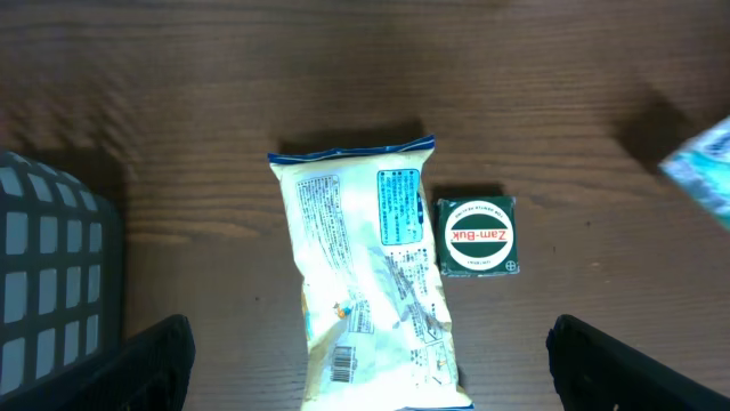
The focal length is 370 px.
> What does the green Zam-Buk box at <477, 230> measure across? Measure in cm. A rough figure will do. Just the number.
6
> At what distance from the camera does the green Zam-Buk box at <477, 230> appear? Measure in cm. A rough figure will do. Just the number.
30
